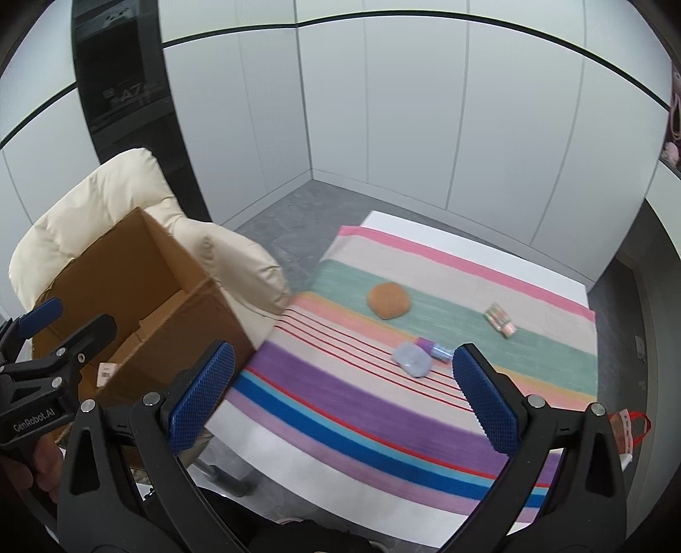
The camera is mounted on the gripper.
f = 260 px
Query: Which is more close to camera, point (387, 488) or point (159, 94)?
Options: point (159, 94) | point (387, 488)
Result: point (387, 488)
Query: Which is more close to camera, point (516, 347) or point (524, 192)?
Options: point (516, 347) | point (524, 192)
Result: point (516, 347)
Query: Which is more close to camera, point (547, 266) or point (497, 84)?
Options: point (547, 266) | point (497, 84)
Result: point (497, 84)
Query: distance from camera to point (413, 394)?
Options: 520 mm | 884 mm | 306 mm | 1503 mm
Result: 306 mm
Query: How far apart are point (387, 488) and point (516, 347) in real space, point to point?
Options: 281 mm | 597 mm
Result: 281 mm
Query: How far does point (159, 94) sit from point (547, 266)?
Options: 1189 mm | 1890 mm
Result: 1890 mm
